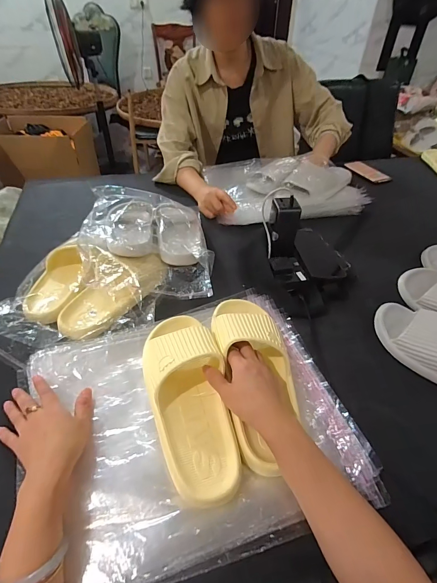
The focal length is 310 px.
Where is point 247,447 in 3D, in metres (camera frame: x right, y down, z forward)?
(0.035, 0.191, 0.384)

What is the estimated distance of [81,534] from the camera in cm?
33.0

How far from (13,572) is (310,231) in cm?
72.3

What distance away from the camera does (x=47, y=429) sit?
14.75 inches

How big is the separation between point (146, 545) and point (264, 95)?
121.2 centimetres

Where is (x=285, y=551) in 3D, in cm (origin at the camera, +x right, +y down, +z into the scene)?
(11.7, 45.7, 55.0)

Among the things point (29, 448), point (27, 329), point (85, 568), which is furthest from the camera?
point (27, 329)

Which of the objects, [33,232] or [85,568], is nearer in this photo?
[85,568]

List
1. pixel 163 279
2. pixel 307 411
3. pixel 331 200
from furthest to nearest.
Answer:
pixel 331 200, pixel 163 279, pixel 307 411

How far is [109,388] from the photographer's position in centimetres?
45.7

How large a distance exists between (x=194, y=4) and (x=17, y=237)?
2.669ft

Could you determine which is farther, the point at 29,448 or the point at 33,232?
the point at 33,232

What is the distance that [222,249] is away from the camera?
0.709 metres

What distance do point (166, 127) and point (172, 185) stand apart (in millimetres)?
247

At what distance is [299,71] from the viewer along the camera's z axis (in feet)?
3.473

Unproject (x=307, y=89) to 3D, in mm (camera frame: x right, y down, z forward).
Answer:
(304, -693, 1075)

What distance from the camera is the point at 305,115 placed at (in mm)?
1104

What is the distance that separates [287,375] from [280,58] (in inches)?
40.86

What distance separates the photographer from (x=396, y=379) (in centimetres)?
49.2

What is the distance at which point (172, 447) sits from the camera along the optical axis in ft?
1.214

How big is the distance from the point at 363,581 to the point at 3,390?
1.619ft

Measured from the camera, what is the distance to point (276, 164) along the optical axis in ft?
3.076

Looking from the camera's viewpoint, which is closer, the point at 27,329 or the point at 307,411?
the point at 307,411
